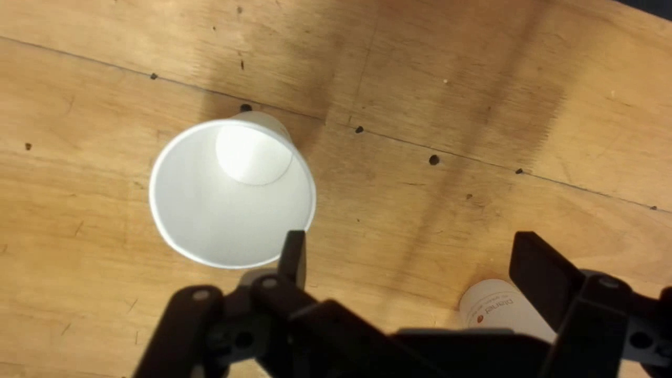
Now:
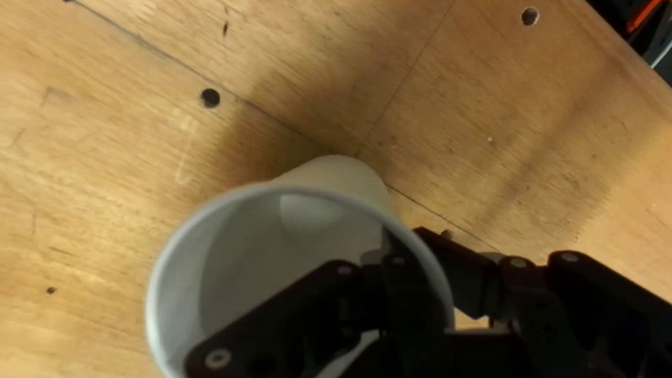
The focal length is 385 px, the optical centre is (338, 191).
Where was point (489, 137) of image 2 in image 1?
[444, 80]
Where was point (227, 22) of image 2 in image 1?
[242, 60]
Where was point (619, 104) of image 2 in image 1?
[548, 21]
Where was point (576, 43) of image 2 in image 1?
out of view
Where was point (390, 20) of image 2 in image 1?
[343, 22]
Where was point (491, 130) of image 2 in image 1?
[444, 74]
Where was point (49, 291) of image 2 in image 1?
hidden
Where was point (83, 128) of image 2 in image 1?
hidden
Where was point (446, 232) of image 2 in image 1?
[434, 157]
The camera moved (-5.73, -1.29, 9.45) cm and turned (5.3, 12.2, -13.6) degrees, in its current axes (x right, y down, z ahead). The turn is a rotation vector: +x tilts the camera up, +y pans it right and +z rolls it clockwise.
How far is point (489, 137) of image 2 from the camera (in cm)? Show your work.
Same point in image 1: (444, 80)
Lens distortion: small
With the camera's turn undone = (444, 80) rotated by (-5.3, -12.2, 13.6) degrees = (376, 138)
Shift in x = 376 - 489 = -113 px
Pixels from centre = 376 - 338 = 38 px
Depth = (focal length * move right - pixels from centre * move ahead) / shift = (385 * (-5.73) - 38 * 9.45) / (-113) = (-2206.05 - 359.1) / (-113) = -2565.15 / (-113) = 22.7 cm
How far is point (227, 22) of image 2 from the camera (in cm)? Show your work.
Same point in image 1: (242, 60)
Lens distortion: small
With the camera's turn undone = (242, 60) rotated by (-5.3, -12.2, 13.6) degrees = (186, 61)
Shift in x = 186 - 227 = -41 px
Pixels from centre = 186 - 338 = -152 px
Depth = (focal length * move right - pixels from centre * move ahead) / shift = (385 * (-5.73) - (-152) * 9.45) / (-41) = (-2206.05 - (-1436.4)) / (-41) = -769.65 / (-41) = 18.8 cm
